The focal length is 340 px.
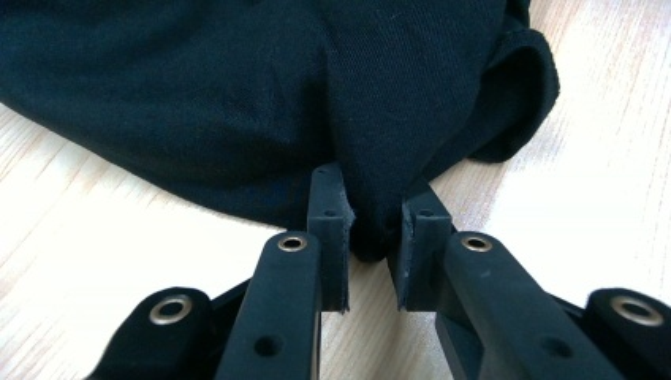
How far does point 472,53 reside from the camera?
0.083 metres

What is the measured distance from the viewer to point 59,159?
146mm

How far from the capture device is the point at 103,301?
0.112 metres

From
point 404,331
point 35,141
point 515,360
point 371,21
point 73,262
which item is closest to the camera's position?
point 515,360

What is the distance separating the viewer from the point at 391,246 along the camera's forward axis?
0.291 feet

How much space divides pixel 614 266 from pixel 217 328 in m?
0.110

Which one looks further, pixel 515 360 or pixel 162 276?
pixel 162 276

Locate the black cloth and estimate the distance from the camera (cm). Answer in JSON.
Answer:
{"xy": [238, 95], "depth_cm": 9.3}

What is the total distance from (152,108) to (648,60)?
179mm

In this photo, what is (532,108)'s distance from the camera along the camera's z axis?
0.098 metres

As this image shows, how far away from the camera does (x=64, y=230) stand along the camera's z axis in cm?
12.8

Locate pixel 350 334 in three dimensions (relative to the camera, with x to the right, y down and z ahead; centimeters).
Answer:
(0.4, 4.2, 9.9)

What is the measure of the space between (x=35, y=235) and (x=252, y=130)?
10.4 cm

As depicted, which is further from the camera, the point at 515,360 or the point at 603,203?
the point at 603,203

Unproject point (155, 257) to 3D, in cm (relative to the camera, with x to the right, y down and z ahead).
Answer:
(-6.2, 2.3, 11.8)

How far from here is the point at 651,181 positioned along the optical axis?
110 mm

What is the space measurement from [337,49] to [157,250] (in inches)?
3.60

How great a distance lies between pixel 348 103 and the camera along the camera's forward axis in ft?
0.257
